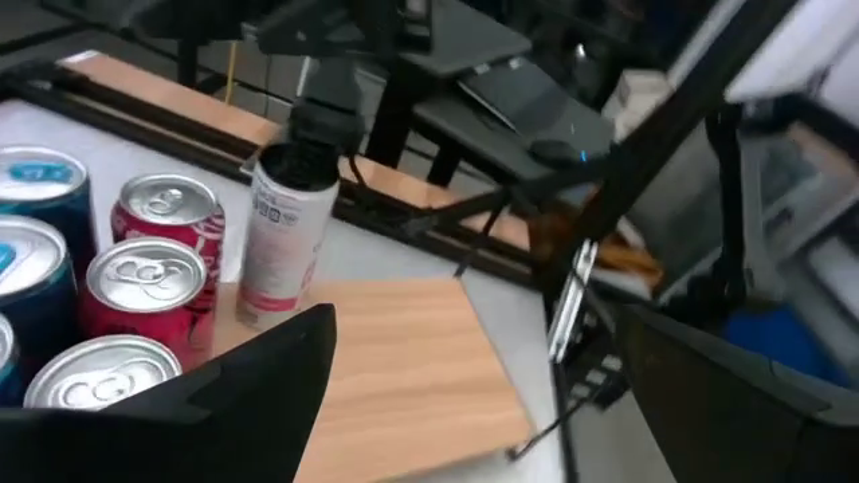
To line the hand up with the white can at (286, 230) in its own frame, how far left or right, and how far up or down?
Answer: Left: 11.1 cm, down: 3.6 cm
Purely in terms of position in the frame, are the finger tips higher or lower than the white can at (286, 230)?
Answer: Lower
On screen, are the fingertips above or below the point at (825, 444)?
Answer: Above
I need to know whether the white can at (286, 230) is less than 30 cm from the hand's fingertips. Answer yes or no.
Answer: Yes
